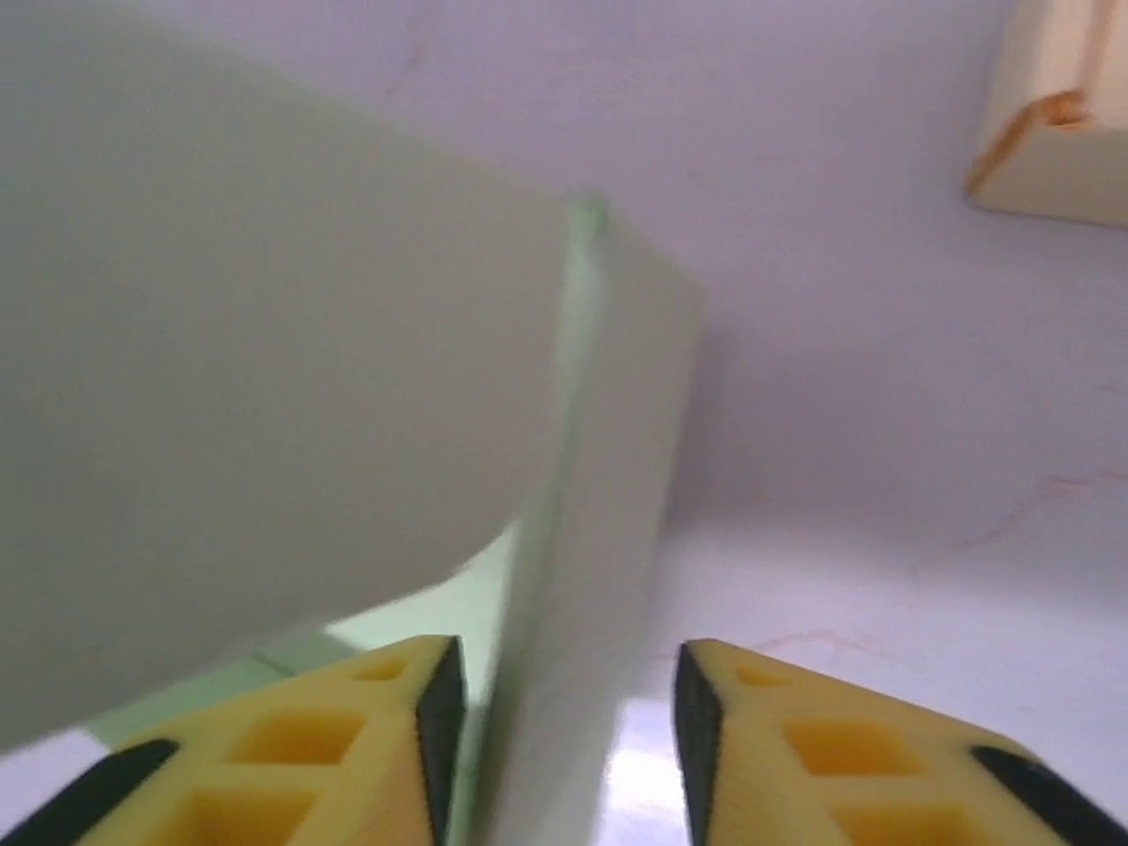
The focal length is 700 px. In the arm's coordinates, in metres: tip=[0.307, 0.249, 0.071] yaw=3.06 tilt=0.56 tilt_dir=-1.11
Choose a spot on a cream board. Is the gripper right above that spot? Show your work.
Cream board: pixel (1051, 159)
Where the gripper would land: (652, 581)
Error right in the image ≈ 0.064 m
Error up in the image ≈ 0.072 m
Image right, in the arm's axes = (cos(yaw), sin(yaw)) = (cos(3.06), sin(3.06)) = (-0.997, 0.082)
Image up, in the arm's axes = (-sin(yaw), cos(yaw)) = (-0.082, -0.997)
Move = error right × image right + error up × image up = 0.064 × (-0.997, 0.082) + 0.072 × (-0.082, -0.997) = (-0.070, -0.067) m
Target = tip + move = (0.307, 0.249) + (-0.070, -0.067) = (0.237, 0.182) m
Length of the move = √((-0.070)² + (-0.067)²) = 0.097 m
Lined up (within 0.02 m)? 0.097 ≥ 0.02, so no
